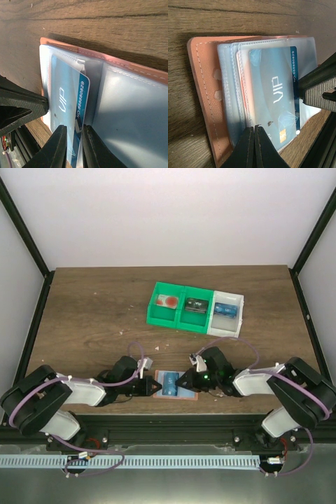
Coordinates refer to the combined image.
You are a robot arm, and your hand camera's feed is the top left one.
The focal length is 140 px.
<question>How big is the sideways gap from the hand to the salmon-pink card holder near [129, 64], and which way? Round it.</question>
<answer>From here, 3 cm right.</answer>
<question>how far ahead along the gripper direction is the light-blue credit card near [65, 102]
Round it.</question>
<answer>Looks like 2 cm.</answer>
